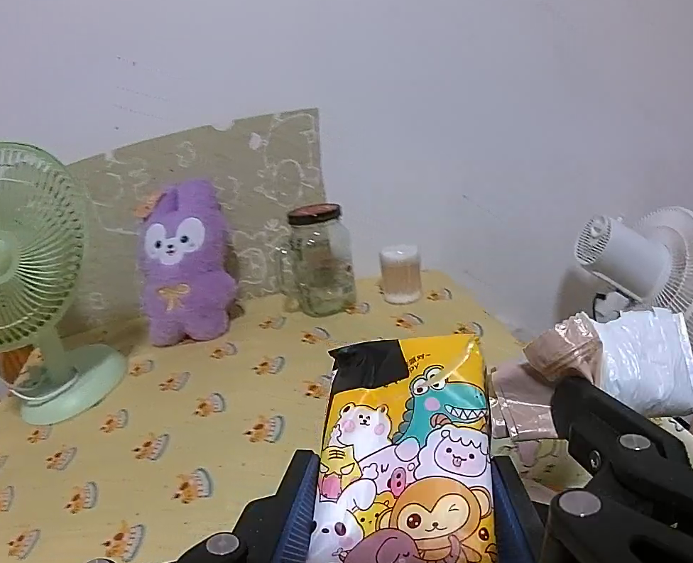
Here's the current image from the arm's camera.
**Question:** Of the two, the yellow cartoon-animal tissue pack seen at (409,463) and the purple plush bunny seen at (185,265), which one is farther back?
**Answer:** The purple plush bunny

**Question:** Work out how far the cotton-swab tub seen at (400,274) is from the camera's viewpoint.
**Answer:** 59.7 centimetres

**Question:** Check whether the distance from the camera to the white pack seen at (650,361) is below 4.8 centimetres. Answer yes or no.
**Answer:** No

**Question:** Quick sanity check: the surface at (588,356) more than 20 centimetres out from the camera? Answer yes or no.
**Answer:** No

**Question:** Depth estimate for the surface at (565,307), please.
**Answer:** 82.2 centimetres

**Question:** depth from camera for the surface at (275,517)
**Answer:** 8.1 centimetres

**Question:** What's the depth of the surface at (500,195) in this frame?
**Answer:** 71.8 centimetres

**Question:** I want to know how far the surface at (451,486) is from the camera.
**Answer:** 9.2 centimetres

